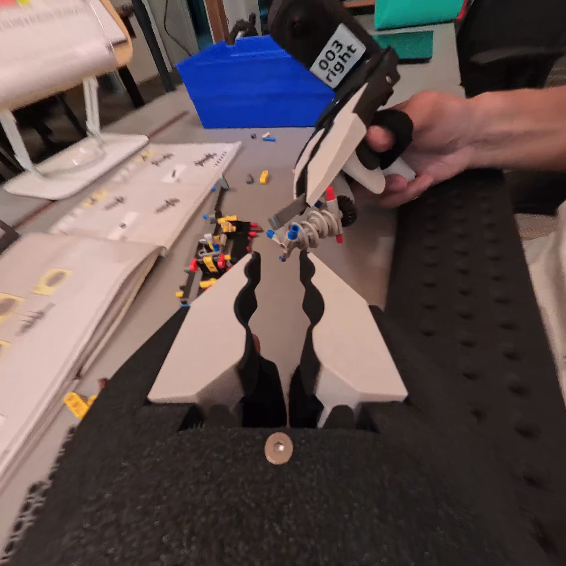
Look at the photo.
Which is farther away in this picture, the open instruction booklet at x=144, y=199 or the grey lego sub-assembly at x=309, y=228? The open instruction booklet
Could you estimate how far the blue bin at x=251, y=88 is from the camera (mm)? 411 millimetres
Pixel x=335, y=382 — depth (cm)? 6.7 centimetres
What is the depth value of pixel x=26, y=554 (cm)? 4.0 centimetres
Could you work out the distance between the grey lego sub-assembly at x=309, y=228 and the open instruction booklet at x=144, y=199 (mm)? 307 millimetres
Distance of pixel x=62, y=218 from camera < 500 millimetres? Yes
